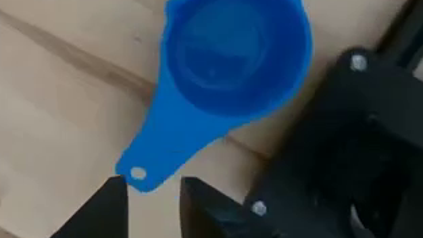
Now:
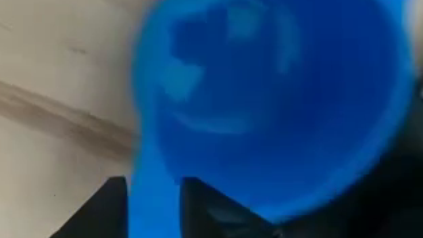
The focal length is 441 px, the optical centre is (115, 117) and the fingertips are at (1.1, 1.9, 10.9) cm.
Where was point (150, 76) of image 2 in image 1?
[169, 51]
